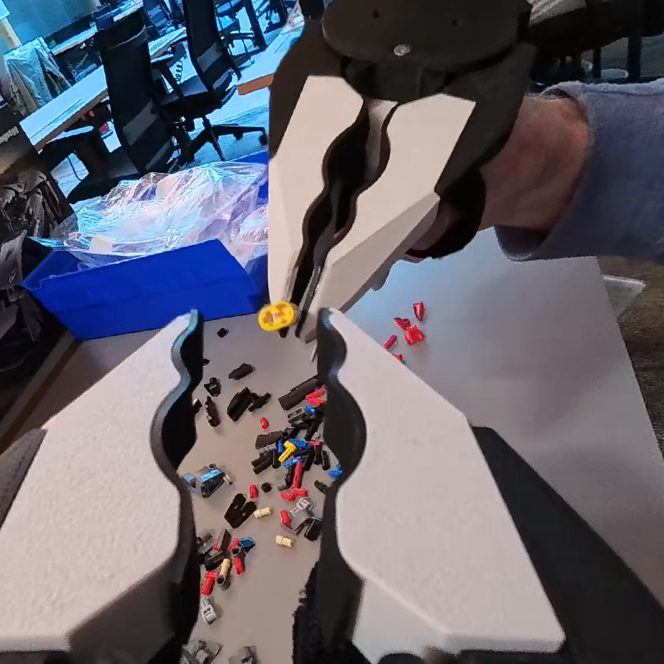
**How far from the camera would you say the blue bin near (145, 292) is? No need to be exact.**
I'd estimate 23 inches.

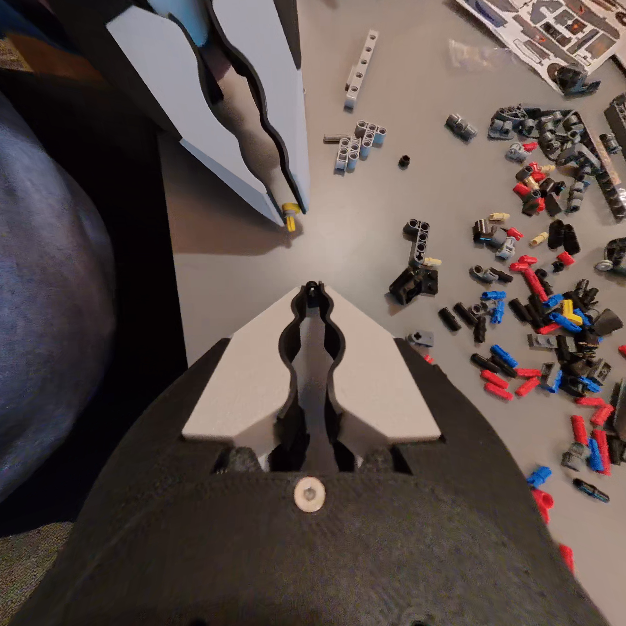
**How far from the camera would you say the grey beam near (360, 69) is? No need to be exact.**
I'd estimate 8 inches.

